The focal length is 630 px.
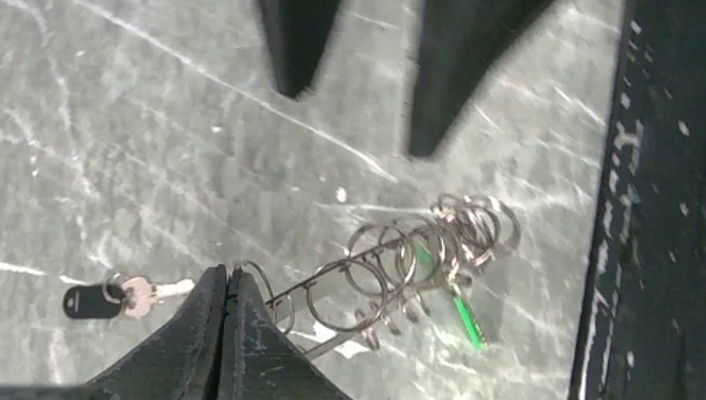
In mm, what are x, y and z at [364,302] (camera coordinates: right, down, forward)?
(5, 58, 356)

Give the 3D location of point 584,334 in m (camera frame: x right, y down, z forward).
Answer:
(0.114, 0.067, 0.331)

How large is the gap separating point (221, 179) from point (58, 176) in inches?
5.02

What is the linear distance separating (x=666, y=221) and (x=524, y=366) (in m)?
0.099

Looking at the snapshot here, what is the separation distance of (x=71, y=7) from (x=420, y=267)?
31.9 centimetres

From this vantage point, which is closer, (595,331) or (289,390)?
(289,390)

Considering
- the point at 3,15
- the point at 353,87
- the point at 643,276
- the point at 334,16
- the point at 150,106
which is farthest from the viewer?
the point at 3,15

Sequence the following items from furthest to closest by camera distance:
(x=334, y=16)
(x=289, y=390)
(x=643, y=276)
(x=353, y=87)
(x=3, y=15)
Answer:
(x=3, y=15) > (x=353, y=87) > (x=643, y=276) > (x=334, y=16) > (x=289, y=390)

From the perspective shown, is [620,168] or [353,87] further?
[353,87]

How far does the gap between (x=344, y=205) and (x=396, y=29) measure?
111mm

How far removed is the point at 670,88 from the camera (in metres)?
0.345

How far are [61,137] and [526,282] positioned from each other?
0.320 metres

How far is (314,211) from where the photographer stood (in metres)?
0.372

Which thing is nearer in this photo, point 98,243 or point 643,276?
point 643,276

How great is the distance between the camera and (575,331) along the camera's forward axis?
33.2 cm

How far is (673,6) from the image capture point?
35.2 cm

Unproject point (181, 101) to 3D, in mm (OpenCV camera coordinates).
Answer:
(-115, -66, 406)

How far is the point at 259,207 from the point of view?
379 millimetres

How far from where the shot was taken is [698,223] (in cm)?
32.9

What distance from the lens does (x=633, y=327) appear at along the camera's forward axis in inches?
12.84

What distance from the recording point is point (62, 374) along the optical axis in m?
0.386

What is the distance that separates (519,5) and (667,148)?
22.9cm

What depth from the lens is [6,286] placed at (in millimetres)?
408
